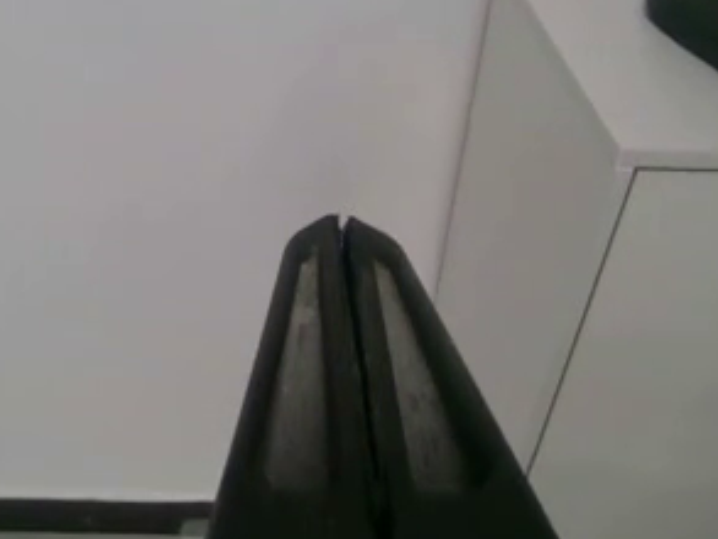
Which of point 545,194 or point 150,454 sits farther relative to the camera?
point 150,454

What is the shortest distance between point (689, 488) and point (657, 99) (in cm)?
29.4

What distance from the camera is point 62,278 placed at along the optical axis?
79.3cm

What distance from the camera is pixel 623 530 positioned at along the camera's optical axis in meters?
0.618

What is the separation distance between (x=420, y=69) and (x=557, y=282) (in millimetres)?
270

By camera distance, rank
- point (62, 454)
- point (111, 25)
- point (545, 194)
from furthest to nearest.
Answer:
point (62, 454) → point (111, 25) → point (545, 194)

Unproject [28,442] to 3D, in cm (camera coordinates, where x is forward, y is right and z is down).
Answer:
(95.3, -40.8, 21.3)

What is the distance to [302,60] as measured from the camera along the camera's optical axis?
672 millimetres

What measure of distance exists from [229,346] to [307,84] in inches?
12.58

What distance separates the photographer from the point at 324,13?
0.649 metres

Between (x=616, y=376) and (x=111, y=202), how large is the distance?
1.558ft

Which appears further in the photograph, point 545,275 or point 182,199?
point 182,199

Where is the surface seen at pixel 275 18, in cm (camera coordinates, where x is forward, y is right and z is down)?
(64.7, -6.9, -20.1)

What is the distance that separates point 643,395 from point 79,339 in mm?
584

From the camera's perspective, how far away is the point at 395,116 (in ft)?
2.330

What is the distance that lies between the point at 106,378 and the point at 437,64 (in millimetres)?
504

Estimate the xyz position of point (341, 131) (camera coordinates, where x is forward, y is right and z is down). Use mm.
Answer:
(715, -18, -121)

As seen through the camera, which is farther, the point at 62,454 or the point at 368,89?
the point at 62,454

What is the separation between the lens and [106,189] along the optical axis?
734 millimetres

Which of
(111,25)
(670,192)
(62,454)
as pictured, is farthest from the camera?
(62,454)

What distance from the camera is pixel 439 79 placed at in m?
0.692

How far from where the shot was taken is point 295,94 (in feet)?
2.263

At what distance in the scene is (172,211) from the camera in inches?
29.70
